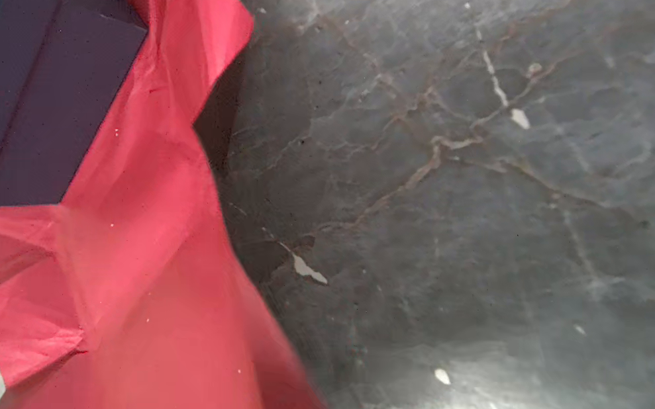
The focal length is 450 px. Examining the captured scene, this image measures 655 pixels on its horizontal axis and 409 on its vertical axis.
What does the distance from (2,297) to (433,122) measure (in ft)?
0.863

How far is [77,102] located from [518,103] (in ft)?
0.619

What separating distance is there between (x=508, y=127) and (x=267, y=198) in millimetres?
89

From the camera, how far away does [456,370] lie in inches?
6.09

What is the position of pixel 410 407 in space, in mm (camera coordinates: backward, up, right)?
(-162, -63, 26)

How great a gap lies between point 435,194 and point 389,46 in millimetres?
50

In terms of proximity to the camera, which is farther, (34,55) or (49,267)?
(49,267)

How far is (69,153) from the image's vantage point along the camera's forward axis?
218 millimetres

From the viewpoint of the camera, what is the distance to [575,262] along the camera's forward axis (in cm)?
14.0

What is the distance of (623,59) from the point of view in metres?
0.133

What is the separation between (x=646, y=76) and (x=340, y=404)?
13.2 centimetres

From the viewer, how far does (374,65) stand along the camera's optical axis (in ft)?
0.532

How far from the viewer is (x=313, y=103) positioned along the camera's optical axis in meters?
0.173

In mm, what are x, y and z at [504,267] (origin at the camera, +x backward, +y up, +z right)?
(-147, -17, 50)

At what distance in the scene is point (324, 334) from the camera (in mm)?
175

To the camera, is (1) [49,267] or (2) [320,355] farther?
(1) [49,267]

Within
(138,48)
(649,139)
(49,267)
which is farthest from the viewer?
(49,267)

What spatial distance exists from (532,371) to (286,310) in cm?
8.3

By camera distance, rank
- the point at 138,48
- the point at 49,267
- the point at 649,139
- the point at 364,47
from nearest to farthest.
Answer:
1. the point at 649,139
2. the point at 364,47
3. the point at 138,48
4. the point at 49,267

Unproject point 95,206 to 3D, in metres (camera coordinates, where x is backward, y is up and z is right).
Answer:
(-0.227, -0.001, -0.129)

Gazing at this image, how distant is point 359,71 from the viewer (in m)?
0.164

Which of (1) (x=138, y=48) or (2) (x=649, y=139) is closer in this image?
(2) (x=649, y=139)

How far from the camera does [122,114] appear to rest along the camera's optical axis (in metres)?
0.214
